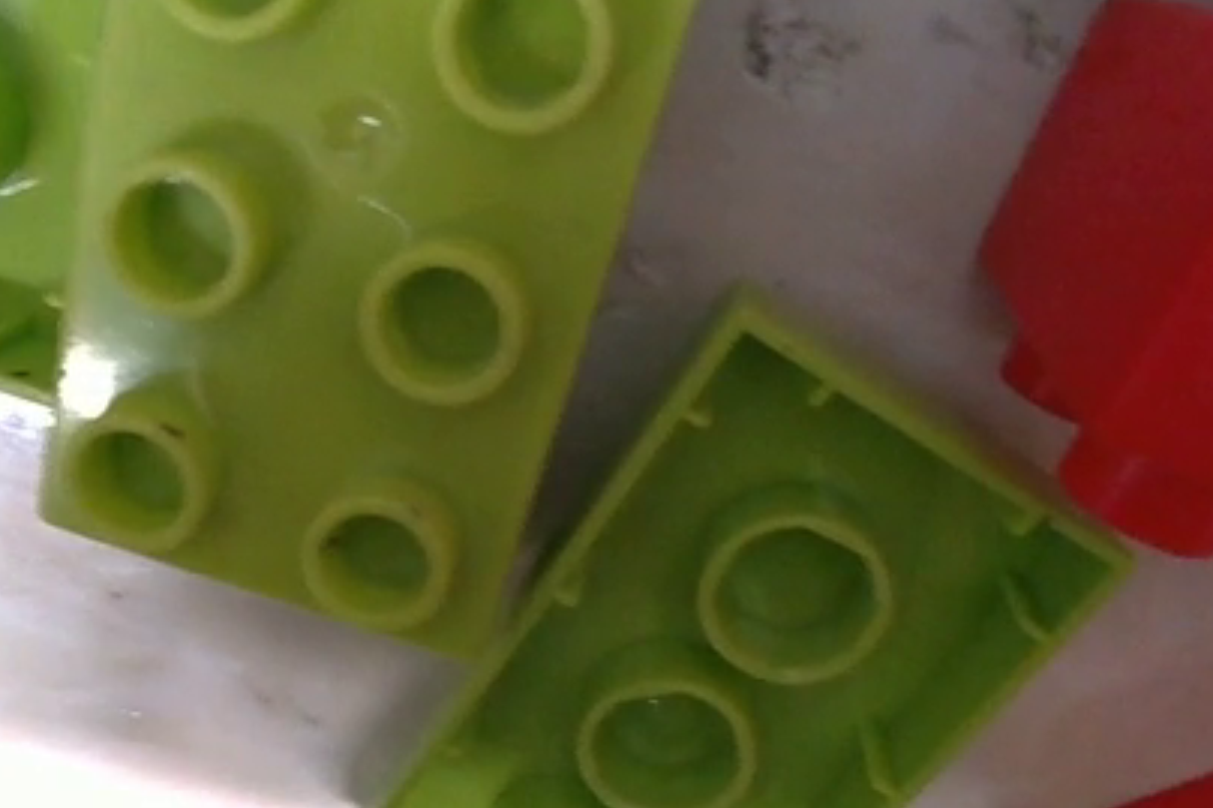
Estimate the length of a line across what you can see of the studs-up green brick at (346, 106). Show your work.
True size ≈ 3.1 cm
Opposite edges: (107, 28), (629, 200)
Size in pixels = √((629 - 107)² + (200 - 28)²) = 550 px
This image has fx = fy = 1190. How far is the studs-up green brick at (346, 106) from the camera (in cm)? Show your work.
Distance from the camera = focal length × true size / size in pixels = 1190 × 3.1 / 550 = 6.7 cm
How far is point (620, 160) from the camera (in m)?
0.066
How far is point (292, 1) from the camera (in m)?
0.062
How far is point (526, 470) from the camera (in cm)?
7.5
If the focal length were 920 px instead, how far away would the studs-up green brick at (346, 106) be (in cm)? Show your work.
Distance from the camera = focal length × true size / size in pixels = 920 × 3.1 / 550 = 5.2 cm
